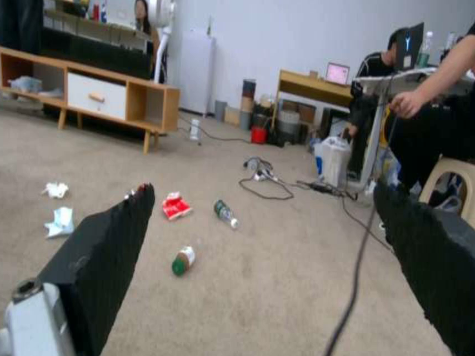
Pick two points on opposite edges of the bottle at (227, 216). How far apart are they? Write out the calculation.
Real size ≈ 14.5 cm
Edges: (215, 204), (237, 226)
Size in the image = sqrt((237 - 215)^2 + (226 - 204)^2) = 31 px
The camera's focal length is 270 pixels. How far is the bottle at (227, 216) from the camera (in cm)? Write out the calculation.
Distance = focal length * real size / size in the image = 270 * 14.5 / 31 = 126.3 cm
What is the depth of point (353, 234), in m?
1.536
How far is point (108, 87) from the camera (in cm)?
198.9
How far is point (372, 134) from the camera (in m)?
2.538
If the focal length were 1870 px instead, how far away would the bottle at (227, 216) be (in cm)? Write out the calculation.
Distance = focal length * real size / size in the image = 1870 * 14.5 / 31 = 874.7 cm
